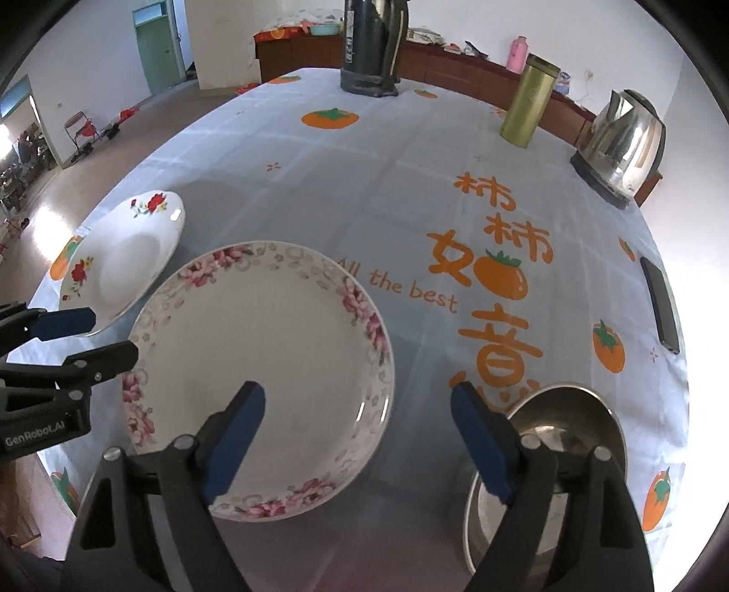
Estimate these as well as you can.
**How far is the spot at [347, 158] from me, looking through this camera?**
30 centimetres.

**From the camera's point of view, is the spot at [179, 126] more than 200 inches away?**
No.

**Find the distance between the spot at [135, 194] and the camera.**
28 centimetres.

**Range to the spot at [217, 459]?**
7 centimetres.

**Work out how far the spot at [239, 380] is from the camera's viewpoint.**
16 centimetres.

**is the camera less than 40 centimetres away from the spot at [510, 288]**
Yes.

